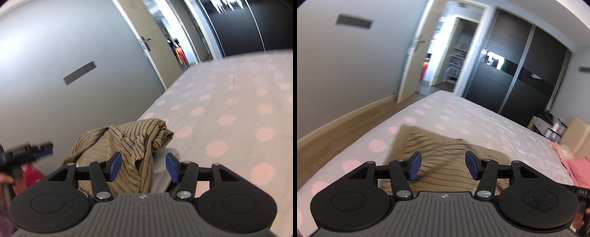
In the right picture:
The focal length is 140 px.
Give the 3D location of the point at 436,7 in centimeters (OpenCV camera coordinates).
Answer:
(-12.0, -174.2, 150.6)

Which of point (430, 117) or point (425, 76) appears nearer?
point (430, 117)

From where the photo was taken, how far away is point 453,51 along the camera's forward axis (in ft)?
12.543

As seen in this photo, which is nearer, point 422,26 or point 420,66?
point 422,26

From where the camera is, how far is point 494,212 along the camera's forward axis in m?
0.043

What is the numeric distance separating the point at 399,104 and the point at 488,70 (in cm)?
163.1

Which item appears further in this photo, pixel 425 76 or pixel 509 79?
pixel 425 76

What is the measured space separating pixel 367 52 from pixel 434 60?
2529 mm

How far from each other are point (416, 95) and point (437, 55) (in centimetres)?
148.0

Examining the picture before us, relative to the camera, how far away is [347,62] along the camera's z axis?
0.882 metres

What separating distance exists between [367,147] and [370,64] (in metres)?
1.092

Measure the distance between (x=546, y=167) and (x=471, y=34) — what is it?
419.5 centimetres

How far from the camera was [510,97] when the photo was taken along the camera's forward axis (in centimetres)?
228.5

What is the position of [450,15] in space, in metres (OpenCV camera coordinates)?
(0.165, -2.812, 2.761)

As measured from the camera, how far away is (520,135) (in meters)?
1.238

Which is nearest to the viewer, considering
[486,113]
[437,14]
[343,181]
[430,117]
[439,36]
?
[343,181]

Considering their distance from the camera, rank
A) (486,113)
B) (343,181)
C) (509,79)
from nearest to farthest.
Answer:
1. (343,181)
2. (486,113)
3. (509,79)

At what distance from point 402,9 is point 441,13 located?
42.27 inches

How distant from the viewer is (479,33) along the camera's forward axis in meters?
1.963

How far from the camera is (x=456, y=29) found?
121.61 inches

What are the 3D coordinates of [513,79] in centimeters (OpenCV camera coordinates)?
(124.2, -78.1, 216.3)

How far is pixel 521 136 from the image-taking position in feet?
3.881

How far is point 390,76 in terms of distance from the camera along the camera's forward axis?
160.3 centimetres
